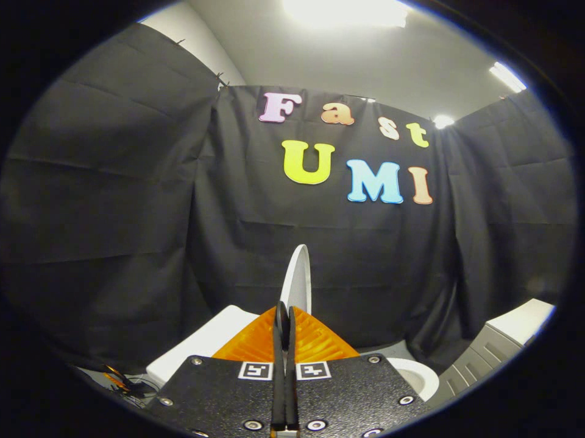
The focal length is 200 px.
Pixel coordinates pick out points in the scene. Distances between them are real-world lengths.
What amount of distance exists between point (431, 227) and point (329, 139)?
3.138 feet

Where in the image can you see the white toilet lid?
[298, 277]

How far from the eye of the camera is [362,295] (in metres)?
1.02

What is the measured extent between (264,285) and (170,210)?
645 mm

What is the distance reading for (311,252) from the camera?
105.2cm

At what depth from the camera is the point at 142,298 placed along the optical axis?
559 millimetres

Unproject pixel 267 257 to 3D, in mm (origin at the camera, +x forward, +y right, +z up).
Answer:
(1026, -130, -229)

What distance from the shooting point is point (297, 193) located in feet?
3.65

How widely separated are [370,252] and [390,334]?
2.224 feet

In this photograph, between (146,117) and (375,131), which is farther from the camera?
(375,131)

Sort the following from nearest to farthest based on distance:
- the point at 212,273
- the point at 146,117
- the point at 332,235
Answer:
the point at 146,117
the point at 212,273
the point at 332,235

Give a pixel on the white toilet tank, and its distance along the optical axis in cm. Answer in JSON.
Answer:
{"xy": [202, 347], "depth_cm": 25.4}

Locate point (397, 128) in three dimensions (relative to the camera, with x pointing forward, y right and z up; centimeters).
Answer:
(127.7, 83.3, 83.5)

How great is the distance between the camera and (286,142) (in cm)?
117.6

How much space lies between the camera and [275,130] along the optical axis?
1.19 meters

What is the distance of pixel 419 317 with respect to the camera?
3.282ft

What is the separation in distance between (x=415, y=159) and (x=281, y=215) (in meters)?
1.10

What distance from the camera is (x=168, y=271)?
2.400 feet

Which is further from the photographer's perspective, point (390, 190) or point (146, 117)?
point (390, 190)
